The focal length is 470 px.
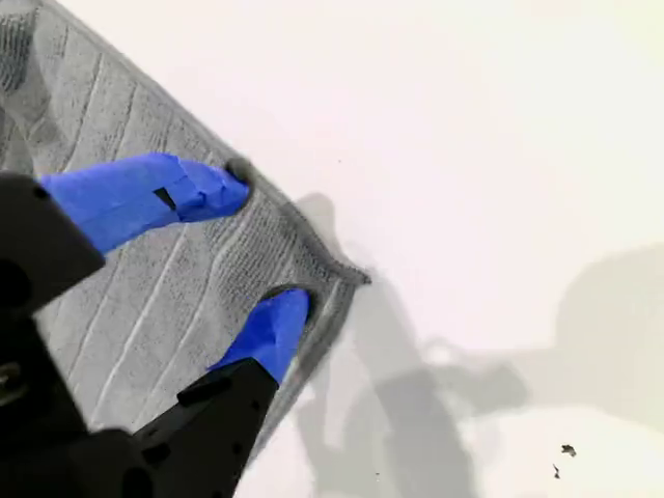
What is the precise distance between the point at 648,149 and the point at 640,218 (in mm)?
18

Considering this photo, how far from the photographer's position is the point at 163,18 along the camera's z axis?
201mm

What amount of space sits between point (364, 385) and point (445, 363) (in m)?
0.033

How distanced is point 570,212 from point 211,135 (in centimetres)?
13.6

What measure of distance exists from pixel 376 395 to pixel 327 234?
0.203 ft

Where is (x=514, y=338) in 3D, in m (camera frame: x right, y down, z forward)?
(0.056, 0.028, 0.147)

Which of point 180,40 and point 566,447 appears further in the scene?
point 180,40

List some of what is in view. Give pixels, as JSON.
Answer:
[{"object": "cloth", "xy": [156, 301]}]

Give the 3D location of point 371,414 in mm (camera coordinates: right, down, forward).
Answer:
(13, 62, 175)

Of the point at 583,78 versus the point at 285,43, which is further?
the point at 285,43

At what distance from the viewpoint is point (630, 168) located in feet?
0.416

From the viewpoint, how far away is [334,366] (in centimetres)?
18.1

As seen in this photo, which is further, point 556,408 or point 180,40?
point 180,40

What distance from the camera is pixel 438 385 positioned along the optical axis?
16.1 cm

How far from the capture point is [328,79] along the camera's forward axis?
16.9cm

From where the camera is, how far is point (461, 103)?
14.7 centimetres

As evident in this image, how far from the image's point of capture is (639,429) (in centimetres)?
13.2

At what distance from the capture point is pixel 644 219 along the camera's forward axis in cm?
12.7
